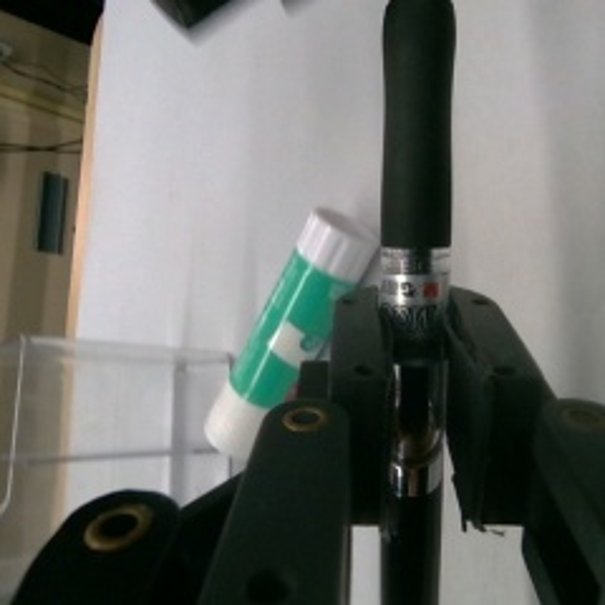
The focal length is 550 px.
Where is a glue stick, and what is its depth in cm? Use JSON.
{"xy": [331, 255], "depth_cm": 17.8}
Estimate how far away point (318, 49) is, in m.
0.235
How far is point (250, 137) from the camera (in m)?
0.266
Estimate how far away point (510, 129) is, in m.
0.160
